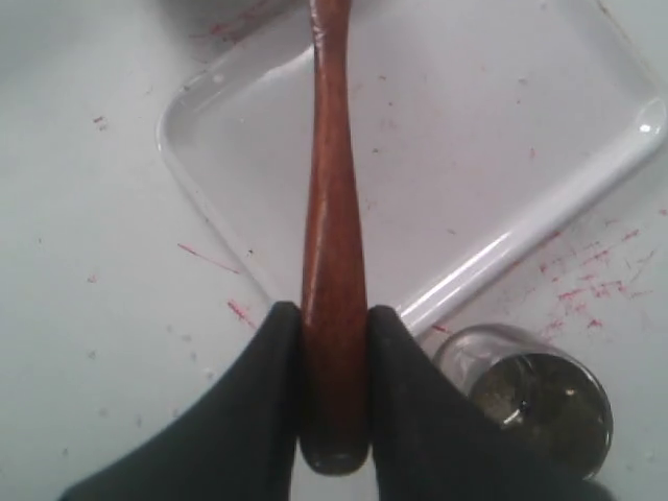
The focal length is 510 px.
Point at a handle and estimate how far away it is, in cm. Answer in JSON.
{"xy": [335, 425], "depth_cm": 10.8}
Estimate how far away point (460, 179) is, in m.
0.311
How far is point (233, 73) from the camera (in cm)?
31.3
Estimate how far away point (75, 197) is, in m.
0.301
